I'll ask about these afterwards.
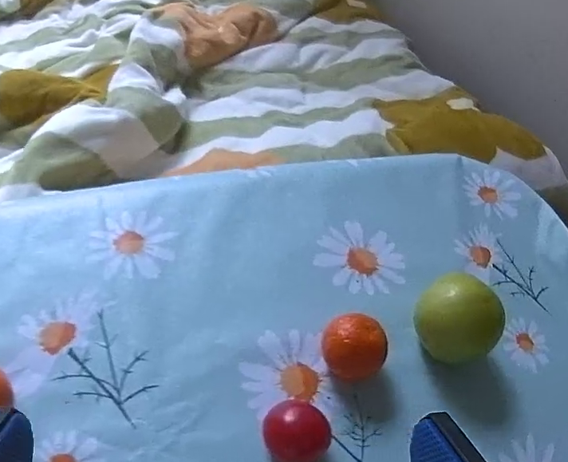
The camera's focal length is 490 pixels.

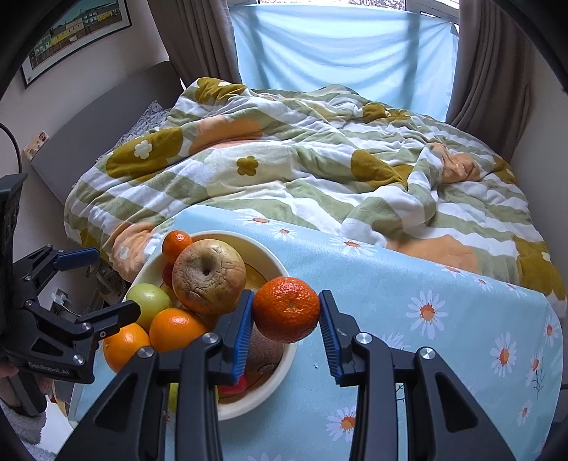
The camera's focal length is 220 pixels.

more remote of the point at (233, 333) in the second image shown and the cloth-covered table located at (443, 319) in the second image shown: The cloth-covered table located at (443, 319) in the second image shown.
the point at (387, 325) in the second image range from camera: 194 mm.
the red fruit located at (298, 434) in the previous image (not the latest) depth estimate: 210 mm.
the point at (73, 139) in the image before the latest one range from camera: 498 mm.
